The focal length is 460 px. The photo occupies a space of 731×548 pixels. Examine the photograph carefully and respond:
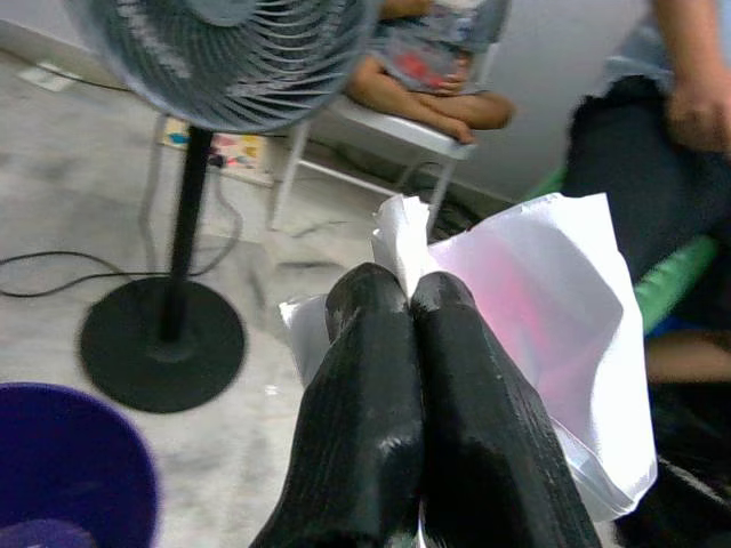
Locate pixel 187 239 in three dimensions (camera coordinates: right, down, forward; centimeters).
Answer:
(-26.5, -4.8, 69.8)

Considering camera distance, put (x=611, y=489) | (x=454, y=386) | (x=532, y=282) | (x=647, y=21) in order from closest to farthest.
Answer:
(x=454, y=386) < (x=611, y=489) < (x=532, y=282) < (x=647, y=21)

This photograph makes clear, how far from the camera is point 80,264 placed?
901mm

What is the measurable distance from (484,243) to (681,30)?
74.5 centimetres

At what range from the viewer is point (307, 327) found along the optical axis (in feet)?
0.371

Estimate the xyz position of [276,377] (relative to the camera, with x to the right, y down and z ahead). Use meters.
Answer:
(-0.172, 0.210, 0.917)

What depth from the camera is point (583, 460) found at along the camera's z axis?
9.1 centimetres

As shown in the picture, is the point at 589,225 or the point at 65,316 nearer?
the point at 589,225

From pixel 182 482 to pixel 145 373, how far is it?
0.195m

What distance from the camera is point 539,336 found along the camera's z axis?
0.370 feet

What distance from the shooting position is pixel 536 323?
113 millimetres

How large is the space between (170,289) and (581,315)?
29.90 inches

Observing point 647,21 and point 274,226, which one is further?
point 274,226

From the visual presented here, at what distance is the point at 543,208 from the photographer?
0.114 m

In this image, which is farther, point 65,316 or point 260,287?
point 260,287

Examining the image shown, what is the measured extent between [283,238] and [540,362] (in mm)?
1091

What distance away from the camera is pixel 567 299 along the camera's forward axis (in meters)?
0.109

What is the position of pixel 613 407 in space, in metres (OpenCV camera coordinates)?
(0.052, 0.028, 0.096)

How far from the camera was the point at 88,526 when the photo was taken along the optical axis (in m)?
0.628

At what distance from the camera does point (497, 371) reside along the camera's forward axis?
6.2cm

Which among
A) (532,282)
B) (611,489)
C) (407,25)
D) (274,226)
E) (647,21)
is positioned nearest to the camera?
(611,489)

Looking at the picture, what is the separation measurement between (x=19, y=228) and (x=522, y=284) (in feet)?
3.462

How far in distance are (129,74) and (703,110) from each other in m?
0.698
